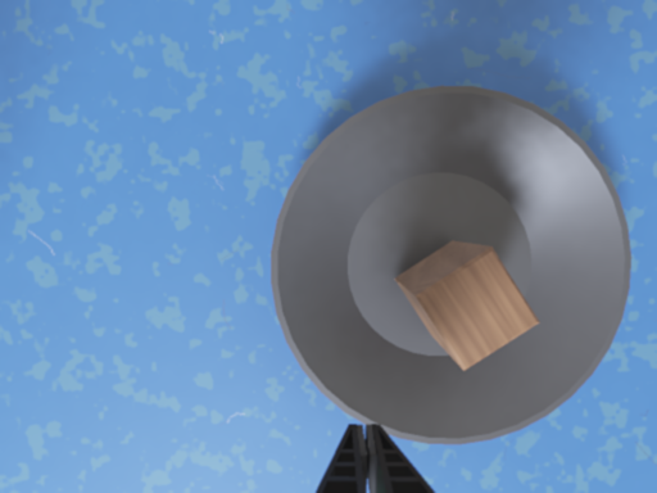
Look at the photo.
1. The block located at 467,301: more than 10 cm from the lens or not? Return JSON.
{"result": true}
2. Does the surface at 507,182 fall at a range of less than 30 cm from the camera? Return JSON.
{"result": true}
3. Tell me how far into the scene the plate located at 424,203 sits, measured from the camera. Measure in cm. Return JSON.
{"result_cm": 19.7}
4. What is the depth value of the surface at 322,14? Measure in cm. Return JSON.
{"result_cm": 19.5}
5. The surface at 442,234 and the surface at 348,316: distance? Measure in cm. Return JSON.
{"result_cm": 6.0}
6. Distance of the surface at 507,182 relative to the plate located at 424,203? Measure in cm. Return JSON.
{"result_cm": 4.0}
